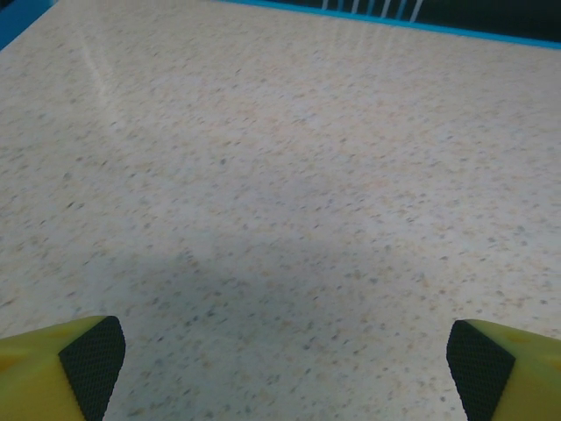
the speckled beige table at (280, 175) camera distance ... 24 centimetres
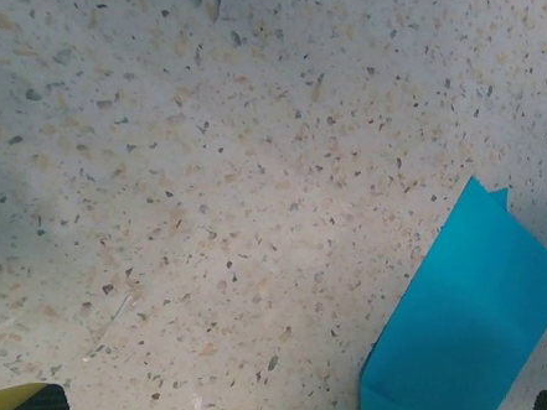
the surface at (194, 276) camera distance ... 15 centimetres
